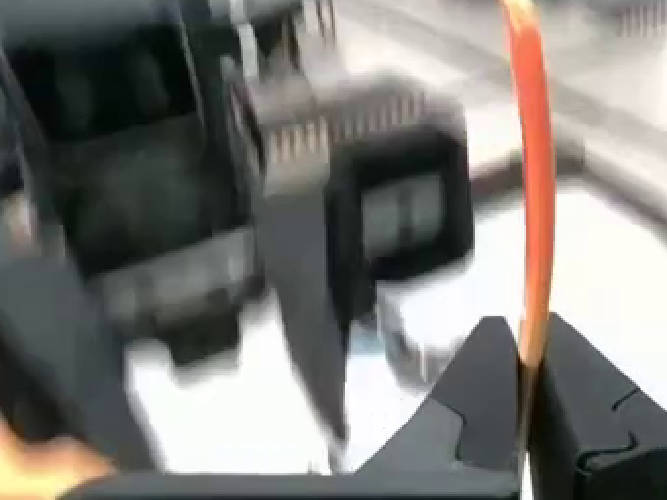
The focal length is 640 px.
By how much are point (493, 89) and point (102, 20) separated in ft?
10.408

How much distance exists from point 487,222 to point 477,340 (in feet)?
1.851

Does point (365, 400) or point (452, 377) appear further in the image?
point (365, 400)

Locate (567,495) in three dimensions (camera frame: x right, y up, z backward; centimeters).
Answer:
(2.5, -2.6, -6.5)

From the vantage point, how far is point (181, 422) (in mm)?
508

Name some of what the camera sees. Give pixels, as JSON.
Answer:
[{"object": "thin orange handle", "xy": [530, 175]}]

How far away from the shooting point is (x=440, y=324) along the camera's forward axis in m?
0.524

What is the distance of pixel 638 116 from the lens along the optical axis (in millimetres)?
2615

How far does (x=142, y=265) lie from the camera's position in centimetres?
19.8

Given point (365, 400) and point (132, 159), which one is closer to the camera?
point (132, 159)

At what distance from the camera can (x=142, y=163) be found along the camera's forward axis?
197mm

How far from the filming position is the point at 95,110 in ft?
0.616

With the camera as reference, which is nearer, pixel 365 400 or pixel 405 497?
pixel 405 497

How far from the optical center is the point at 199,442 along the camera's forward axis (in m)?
0.485

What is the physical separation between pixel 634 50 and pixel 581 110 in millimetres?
827

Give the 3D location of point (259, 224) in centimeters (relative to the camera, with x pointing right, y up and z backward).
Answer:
(-2.1, 0.8, -19.4)

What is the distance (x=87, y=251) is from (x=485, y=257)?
17.42 inches

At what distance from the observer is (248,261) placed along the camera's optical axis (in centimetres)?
19.4
